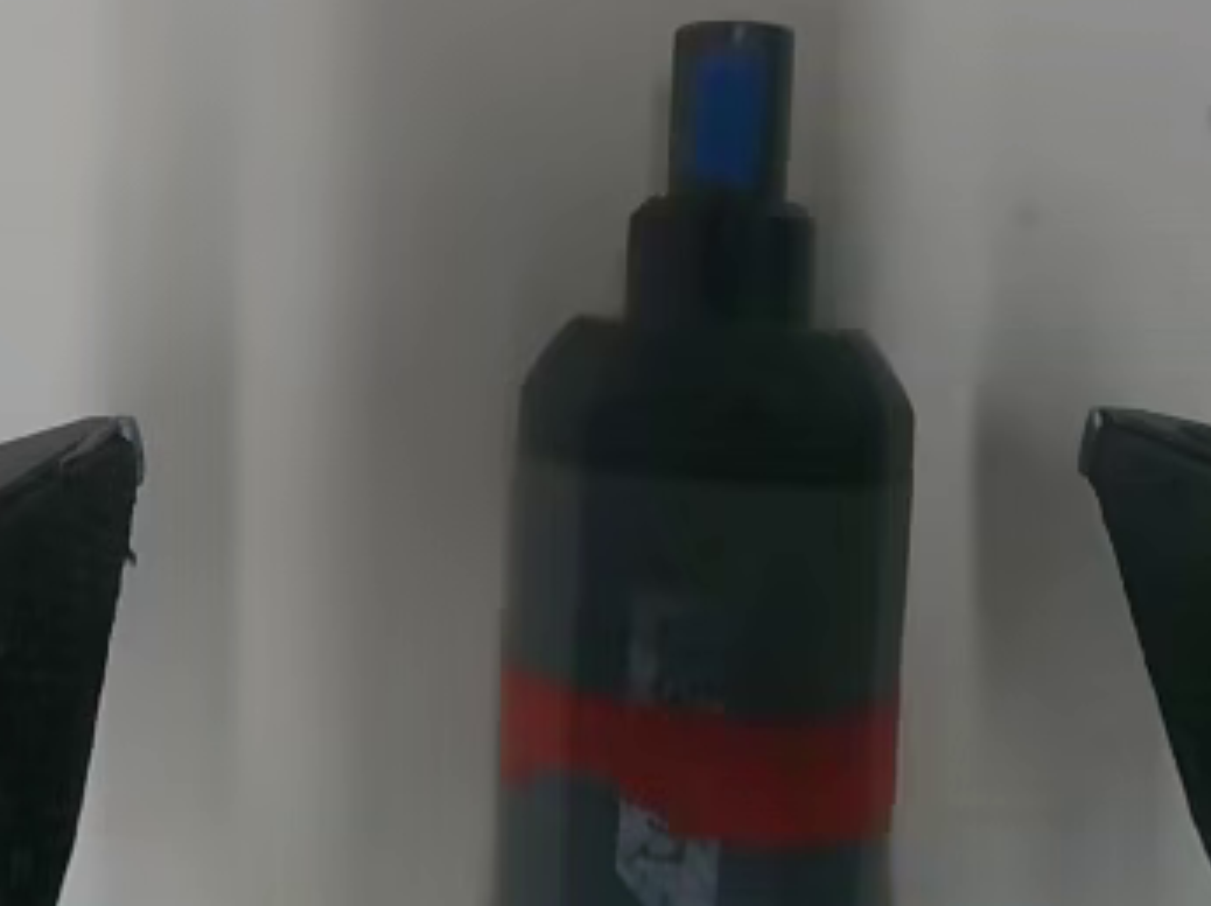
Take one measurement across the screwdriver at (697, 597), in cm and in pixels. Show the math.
Real size ≈ 3.0 cm
Edge pixels: (506, 588), (905, 607)
Size in the image = √((905 − 506)² + (607 − 588)²) = 399 px
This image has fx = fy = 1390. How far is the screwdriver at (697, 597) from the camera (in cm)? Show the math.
Depth = focal length × real size ÷ size in the image = 1390 × 3.0 ÷ 399 = 10.5 cm
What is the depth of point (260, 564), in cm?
13.3
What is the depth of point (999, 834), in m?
0.11
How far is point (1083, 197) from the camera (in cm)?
11.9
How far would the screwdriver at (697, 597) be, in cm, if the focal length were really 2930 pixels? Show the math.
Depth = focal length × real size ÷ size in the image = 2930 × 3.0 ÷ 399 = 22.0 cm
